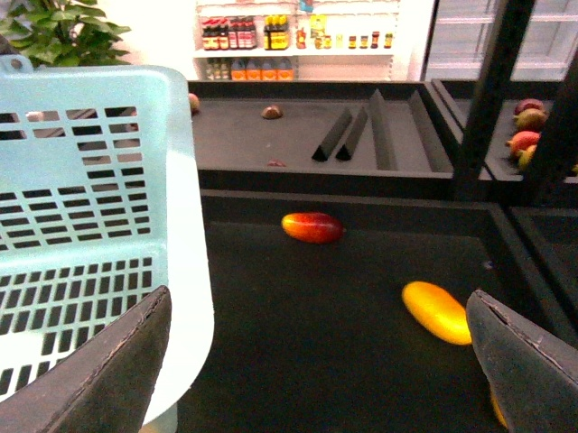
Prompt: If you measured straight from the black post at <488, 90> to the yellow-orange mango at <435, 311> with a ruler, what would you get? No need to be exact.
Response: 41 centimeters.

